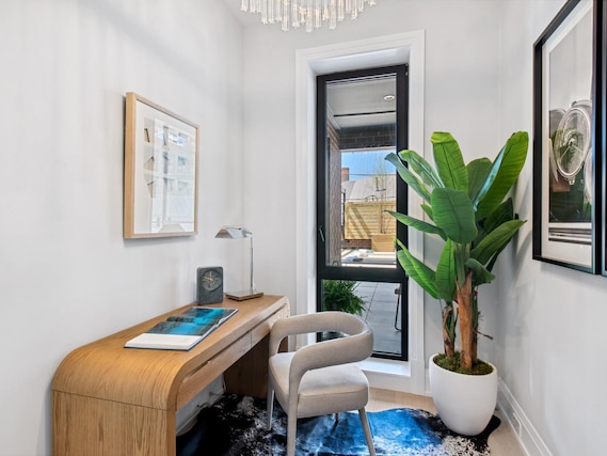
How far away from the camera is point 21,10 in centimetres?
110

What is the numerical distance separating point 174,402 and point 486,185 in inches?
68.5

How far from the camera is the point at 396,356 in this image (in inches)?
105

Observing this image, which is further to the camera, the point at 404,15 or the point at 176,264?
the point at 404,15

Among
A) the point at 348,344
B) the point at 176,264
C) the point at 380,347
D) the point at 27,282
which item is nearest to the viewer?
the point at 27,282

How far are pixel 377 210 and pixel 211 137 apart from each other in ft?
4.62

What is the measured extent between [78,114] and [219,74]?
51.7 inches

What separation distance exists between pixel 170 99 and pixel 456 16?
2038mm

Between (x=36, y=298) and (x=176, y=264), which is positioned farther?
(x=176, y=264)

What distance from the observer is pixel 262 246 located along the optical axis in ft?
8.91

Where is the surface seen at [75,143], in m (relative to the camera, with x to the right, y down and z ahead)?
(-0.91, -0.34, 1.28)

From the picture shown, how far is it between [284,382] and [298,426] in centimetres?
50

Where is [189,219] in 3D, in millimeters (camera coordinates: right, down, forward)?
(-692, -51, 1965)

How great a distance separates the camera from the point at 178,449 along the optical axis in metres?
1.73

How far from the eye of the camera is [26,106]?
1111 millimetres

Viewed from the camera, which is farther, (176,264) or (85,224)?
(176,264)

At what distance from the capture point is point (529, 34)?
5.88ft

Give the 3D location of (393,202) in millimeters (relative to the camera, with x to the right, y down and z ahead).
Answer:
(722, -206, 2651)

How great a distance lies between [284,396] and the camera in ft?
5.29

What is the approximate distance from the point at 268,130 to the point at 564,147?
1.97m

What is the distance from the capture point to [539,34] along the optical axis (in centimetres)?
167

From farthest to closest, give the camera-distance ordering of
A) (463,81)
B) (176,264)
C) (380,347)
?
(380,347) > (463,81) > (176,264)

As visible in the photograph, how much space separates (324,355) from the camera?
5.06 feet
